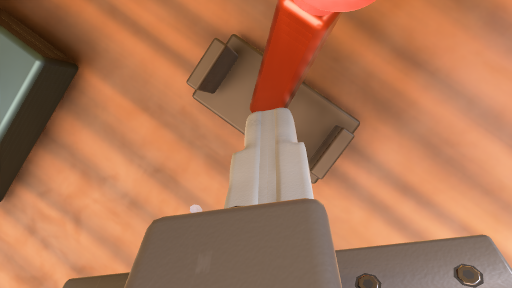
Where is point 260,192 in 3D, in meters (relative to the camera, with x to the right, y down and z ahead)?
(0.001, 0.015, 0.107)

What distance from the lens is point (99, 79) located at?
0.29 metres

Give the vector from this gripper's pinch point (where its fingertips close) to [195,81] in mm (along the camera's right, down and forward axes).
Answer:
(-48, -37, 62)

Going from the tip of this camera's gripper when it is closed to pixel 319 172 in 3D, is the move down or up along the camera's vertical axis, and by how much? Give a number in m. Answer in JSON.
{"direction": "down", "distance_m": 0.022}

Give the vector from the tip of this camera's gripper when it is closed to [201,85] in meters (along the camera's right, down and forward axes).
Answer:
(-0.044, -0.034, 0.064)

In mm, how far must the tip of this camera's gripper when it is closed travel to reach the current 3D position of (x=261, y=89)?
29

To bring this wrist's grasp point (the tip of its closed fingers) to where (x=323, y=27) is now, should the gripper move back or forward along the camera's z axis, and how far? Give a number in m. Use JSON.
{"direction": "back", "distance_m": 0.049}

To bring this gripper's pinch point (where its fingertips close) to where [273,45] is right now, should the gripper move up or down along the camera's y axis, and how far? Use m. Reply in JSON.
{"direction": "up", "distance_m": 0.035}

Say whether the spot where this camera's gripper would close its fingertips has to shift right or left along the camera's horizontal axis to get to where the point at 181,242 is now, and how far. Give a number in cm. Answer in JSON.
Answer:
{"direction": "left", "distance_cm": 2.0}

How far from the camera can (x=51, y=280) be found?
1.023ft

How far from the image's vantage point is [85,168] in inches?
11.68

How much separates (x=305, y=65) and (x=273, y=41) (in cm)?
1.6

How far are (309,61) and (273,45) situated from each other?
15 millimetres

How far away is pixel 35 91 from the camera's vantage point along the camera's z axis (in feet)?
0.84

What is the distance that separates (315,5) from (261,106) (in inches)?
4.08

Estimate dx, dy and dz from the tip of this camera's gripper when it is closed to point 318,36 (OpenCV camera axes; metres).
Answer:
(0.013, -0.032, -0.045)

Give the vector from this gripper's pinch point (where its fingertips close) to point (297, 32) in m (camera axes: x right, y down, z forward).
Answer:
(0.006, -0.034, -0.041)

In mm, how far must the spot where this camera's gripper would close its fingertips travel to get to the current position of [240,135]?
120

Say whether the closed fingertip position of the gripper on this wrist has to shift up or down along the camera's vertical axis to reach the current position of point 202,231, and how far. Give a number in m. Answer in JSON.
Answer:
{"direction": "down", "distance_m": 0.018}

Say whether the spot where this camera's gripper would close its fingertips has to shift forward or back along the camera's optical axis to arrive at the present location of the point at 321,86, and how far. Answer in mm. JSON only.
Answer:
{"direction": "forward", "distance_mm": 105}
